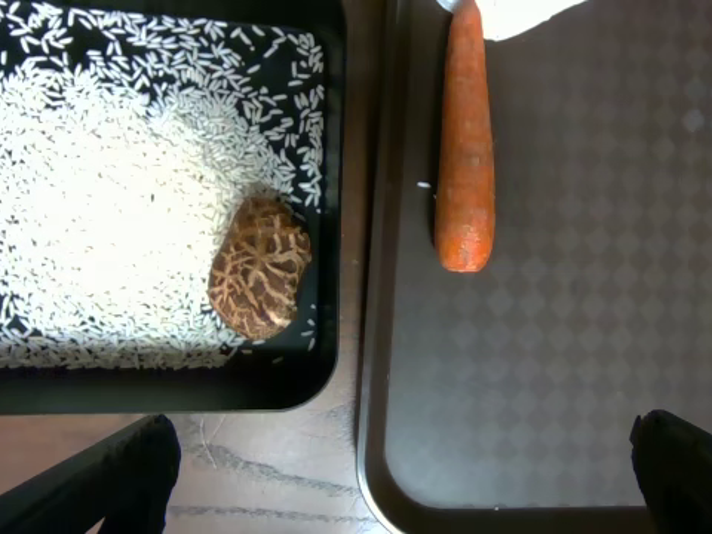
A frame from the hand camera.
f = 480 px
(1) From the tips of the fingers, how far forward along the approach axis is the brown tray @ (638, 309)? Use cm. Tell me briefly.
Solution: About 15.8 centimeters, forward only.
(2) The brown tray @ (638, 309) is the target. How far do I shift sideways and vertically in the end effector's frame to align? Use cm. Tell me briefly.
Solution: Go 12.8 centimeters to the right and 6.6 centimeters down.
